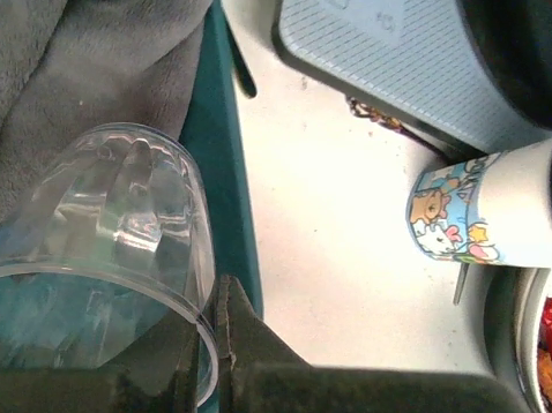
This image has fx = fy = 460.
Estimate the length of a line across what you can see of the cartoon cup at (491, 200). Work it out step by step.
Physical size ≈ 7.0 cm
Edges: (491, 155), (491, 263)
Size in pixels = 263 - 155 = 108 px
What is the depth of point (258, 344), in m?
0.089
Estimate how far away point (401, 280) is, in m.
0.329
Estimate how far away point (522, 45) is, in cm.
28.6
